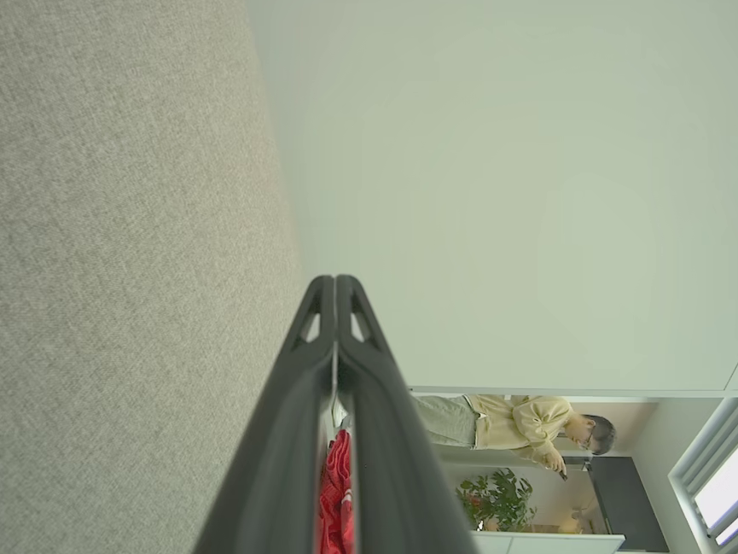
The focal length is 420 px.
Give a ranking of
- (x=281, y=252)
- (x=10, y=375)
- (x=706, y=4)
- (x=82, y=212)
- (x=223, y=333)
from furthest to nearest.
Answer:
(x=706, y=4)
(x=281, y=252)
(x=223, y=333)
(x=82, y=212)
(x=10, y=375)

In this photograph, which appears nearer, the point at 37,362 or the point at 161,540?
the point at 37,362

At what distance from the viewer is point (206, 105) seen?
230 mm

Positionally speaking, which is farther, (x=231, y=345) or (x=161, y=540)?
(x=231, y=345)

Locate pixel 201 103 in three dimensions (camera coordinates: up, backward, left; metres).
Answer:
(0.100, -0.226, 0.096)

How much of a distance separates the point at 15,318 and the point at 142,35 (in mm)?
131

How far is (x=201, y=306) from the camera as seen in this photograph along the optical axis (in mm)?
225

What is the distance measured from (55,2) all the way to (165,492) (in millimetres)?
214

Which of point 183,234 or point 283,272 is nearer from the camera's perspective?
point 183,234

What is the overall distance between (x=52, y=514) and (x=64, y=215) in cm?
11.0

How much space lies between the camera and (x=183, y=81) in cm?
20.4

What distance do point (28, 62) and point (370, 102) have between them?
515 mm

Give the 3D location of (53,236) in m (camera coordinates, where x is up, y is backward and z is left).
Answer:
(0.014, -0.129, 0.108)

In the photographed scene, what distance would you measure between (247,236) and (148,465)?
16.5 centimetres

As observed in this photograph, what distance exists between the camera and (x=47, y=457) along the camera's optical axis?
0.133m

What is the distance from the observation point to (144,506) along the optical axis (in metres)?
0.181

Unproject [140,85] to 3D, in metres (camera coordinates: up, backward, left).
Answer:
(0.084, -0.167, 0.100)

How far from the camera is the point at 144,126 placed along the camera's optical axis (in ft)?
0.561

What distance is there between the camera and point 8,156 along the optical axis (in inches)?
4.42

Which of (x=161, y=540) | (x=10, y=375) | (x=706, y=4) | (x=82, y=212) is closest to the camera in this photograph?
(x=10, y=375)

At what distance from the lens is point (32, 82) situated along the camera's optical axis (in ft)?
0.386

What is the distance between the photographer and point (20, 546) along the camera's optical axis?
4.91 inches

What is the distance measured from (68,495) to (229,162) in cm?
20.3
